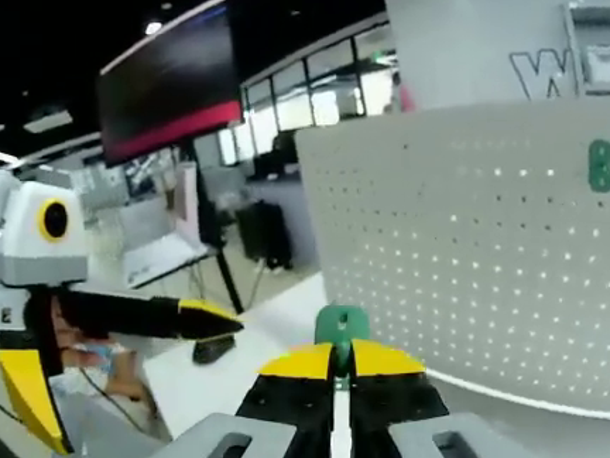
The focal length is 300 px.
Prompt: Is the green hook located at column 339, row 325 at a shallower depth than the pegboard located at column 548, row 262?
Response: Yep.

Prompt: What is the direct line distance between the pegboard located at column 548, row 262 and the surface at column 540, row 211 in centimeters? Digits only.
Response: 5.3

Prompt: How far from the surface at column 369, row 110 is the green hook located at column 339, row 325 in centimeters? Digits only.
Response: 403.3

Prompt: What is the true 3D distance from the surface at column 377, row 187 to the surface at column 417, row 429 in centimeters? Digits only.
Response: 32.3

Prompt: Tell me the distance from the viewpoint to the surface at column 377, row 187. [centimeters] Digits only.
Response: 35.4

